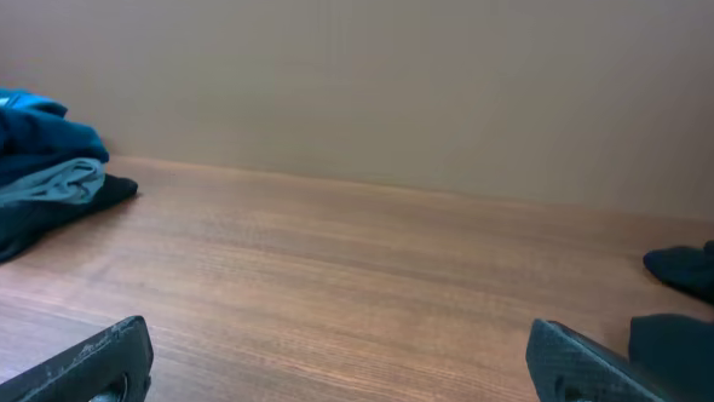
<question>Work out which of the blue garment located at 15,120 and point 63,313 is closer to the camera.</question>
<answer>Point 63,313</answer>
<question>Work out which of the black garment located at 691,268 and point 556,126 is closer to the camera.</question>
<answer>The black garment located at 691,268</answer>
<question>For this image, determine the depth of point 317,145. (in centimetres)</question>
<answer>About 64.3 centimetres</answer>
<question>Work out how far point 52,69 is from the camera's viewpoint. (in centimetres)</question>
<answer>About 71.0 centimetres</answer>
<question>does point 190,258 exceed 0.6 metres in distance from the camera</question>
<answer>No</answer>
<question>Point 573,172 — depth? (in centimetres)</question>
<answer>About 56.3 centimetres</answer>
